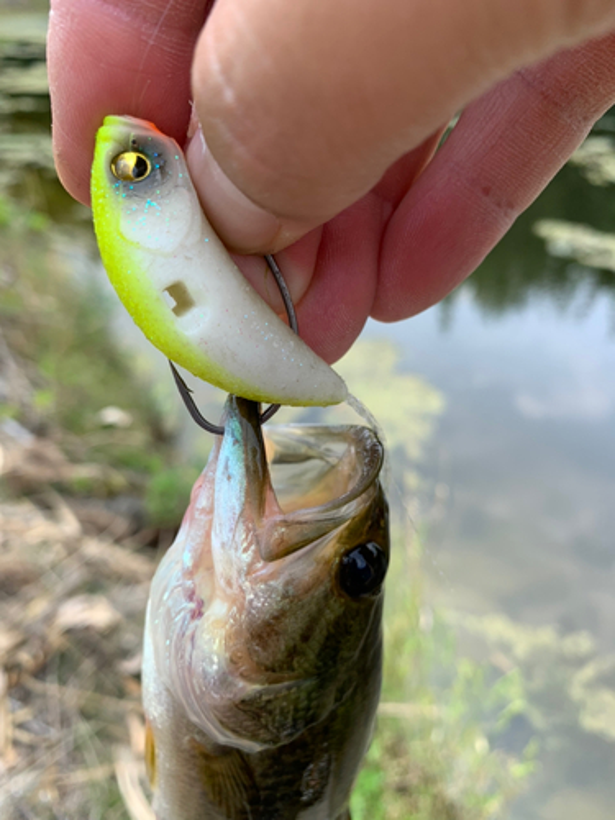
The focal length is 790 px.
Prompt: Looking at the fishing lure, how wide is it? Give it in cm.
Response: 1.6 cm

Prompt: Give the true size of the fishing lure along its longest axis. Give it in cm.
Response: 5.0 cm

